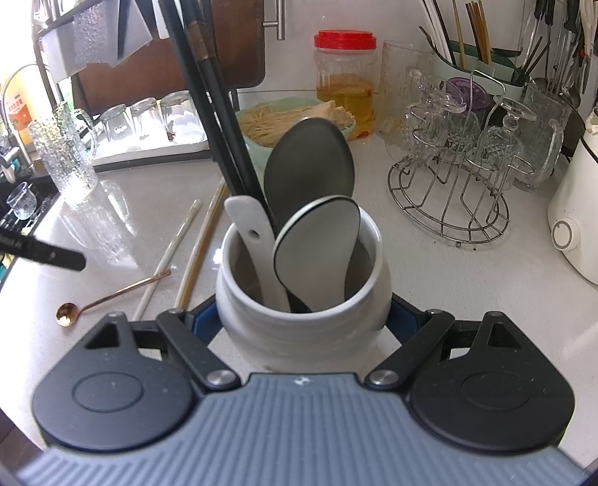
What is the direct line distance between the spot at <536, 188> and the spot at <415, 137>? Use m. 0.257
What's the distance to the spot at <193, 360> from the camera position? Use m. 0.058
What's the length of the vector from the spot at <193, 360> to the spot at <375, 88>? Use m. 0.426
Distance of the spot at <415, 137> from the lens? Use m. 0.281
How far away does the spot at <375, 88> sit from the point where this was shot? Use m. 0.375
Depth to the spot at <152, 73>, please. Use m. 0.352
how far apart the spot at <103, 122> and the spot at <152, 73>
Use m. 0.126
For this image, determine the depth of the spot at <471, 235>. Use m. 0.267
